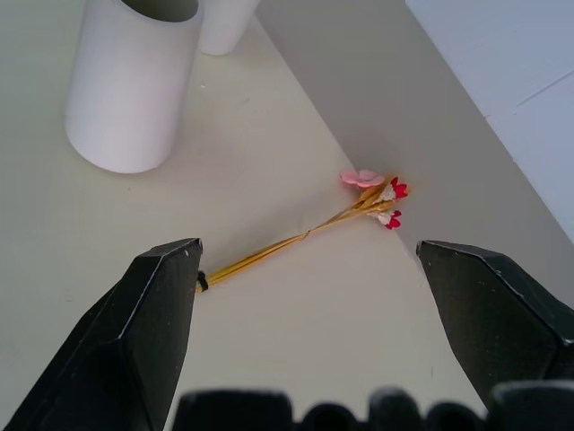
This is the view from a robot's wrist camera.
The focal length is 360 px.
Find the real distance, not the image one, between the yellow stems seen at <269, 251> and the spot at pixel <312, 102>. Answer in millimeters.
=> 217
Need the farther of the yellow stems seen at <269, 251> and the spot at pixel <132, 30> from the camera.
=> yellow stems seen at <269, 251>
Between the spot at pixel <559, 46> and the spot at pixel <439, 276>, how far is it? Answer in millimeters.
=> 626
